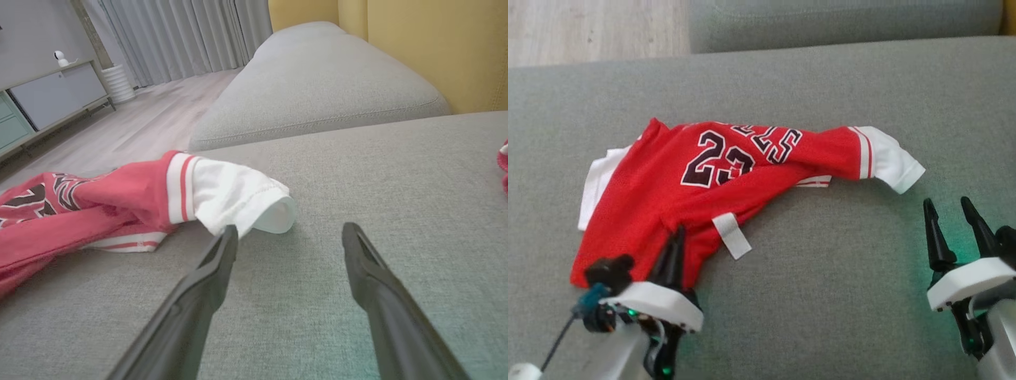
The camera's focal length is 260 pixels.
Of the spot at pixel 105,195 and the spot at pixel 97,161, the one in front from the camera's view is the spot at pixel 105,195.
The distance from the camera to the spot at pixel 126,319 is 168 millimeters.
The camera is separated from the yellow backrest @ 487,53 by 402 millimeters.
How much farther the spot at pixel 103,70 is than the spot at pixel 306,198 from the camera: 2632 millimeters.
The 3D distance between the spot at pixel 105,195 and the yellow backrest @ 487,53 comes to 587 millimeters.
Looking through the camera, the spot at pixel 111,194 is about 203 millimeters away.
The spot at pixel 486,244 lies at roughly 141 millimeters from the camera.
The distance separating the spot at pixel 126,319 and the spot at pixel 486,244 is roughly 230 millimeters.
